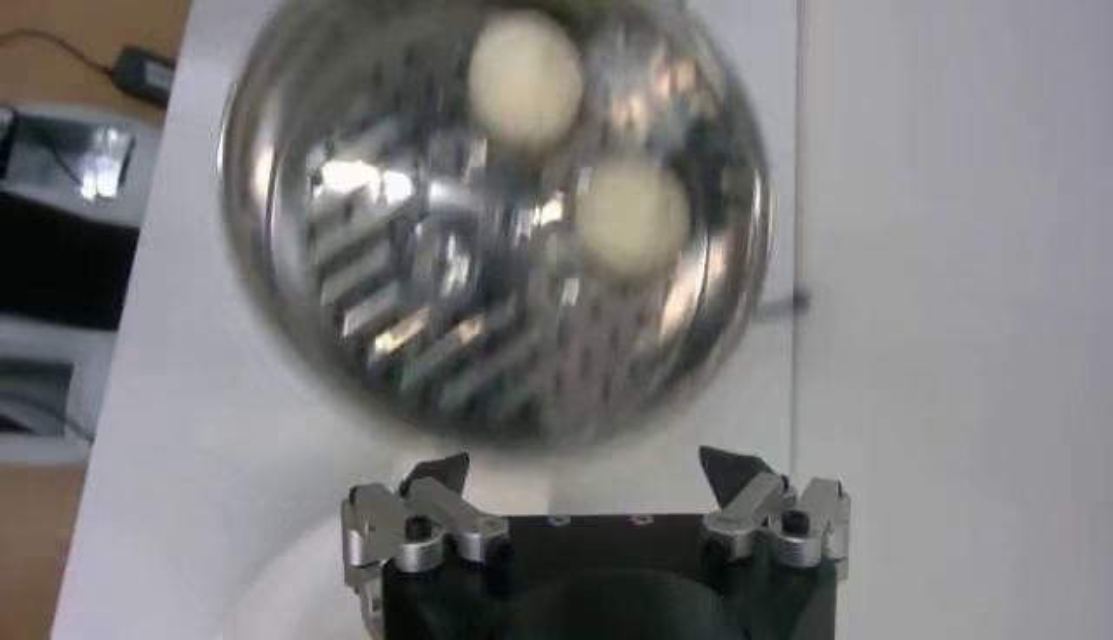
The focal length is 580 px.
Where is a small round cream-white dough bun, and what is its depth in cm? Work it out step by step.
Position in the image: (527, 66)
Endpoints: (472, 63), (581, 96)
Size in the image = √((581 − 472)² + (96 − 63)²) = 114 px
True size ≈ 7.0 cm
Depth = focal length × true size / size in the image = 580 × 7.0 / 114 = 35.6 cm
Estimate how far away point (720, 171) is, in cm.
35.5
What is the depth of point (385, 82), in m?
0.372
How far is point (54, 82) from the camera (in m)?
1.137
